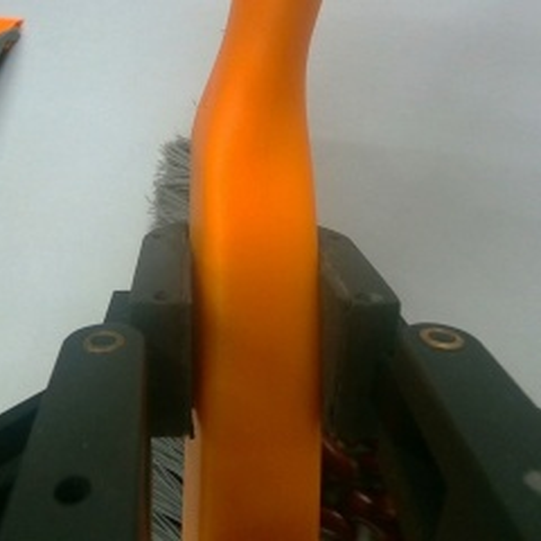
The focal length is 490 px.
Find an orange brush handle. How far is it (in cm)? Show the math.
Position in the image: (251, 476)
Edges: (195, 268), (317, 270)
Size in pixels = sqrt((317 - 195)^2 + (270 - 268)^2) = 122 px
True size ≈ 1.9 cm
Depth = focal length * true size / size in pixels = 490 * 1.9 / 122 = 7.6 cm
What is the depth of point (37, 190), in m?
0.18
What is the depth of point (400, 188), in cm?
13.1
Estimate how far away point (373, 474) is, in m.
0.10
